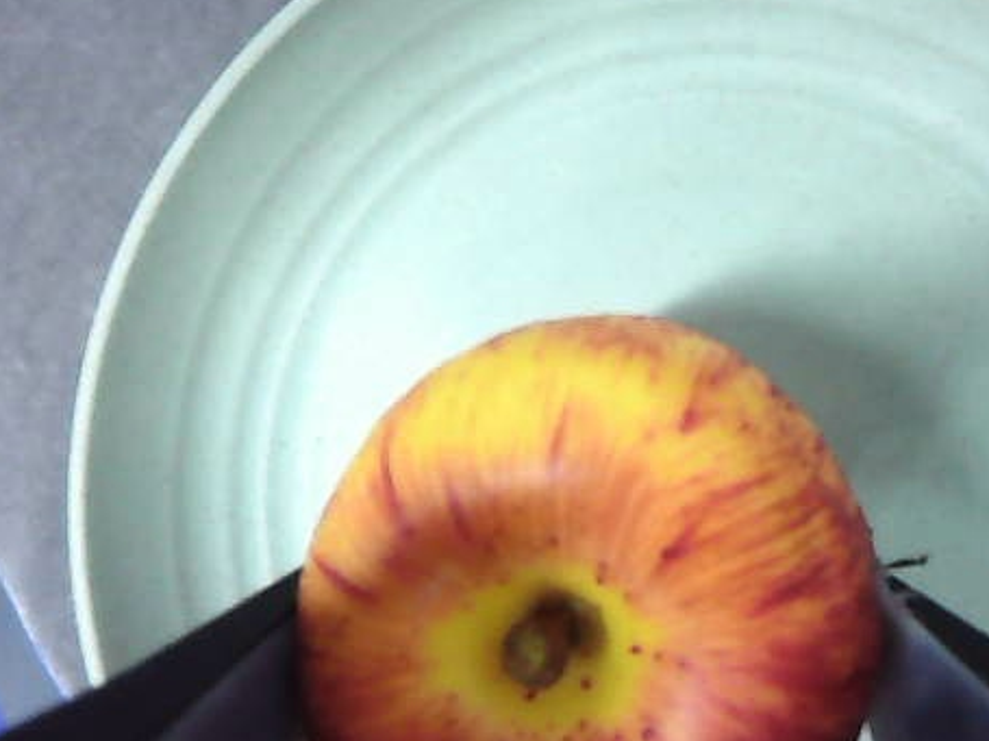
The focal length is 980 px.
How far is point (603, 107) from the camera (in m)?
0.167
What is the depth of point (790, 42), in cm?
15.8
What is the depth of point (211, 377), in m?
0.178
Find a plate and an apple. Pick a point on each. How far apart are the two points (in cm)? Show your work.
Plate: pixel (920, 140), depth: about 15.5 cm
Apple: pixel (592, 613), depth: about 10.4 cm
Difference across the image: about 8.2 cm
Depth difference = 15.5 - 10.4 = 5.1 cm
Distance = sqrt(difference across the image^2 + depth difference^2) = sqrt(8.2^2 + 5.1^2) = 9.7 cm
